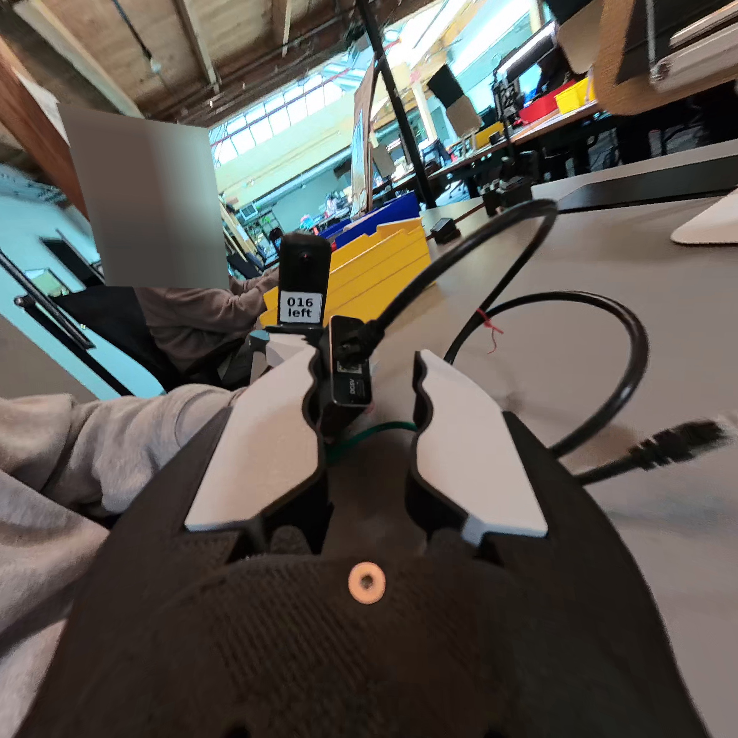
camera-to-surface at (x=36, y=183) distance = 159.0 inches
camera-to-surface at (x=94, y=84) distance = 135.2 inches
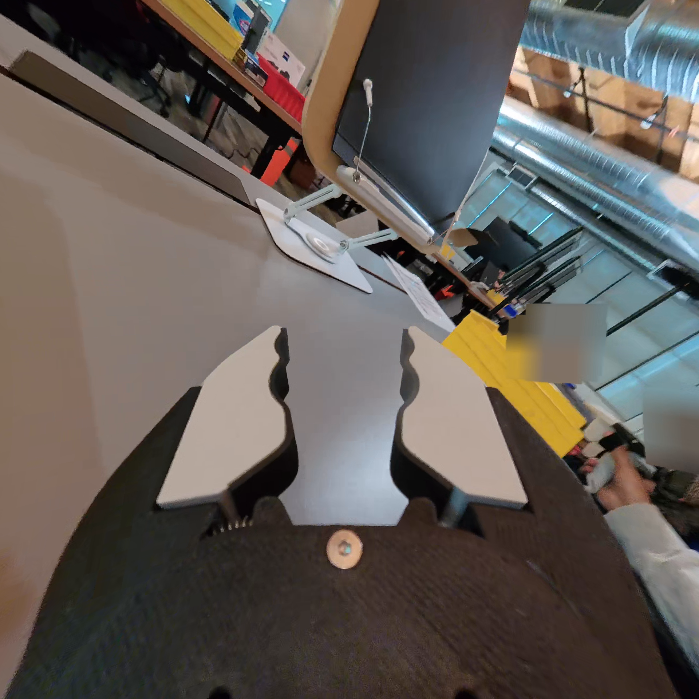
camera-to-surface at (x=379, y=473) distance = 9.8 inches
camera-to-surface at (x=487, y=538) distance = 2.2 inches
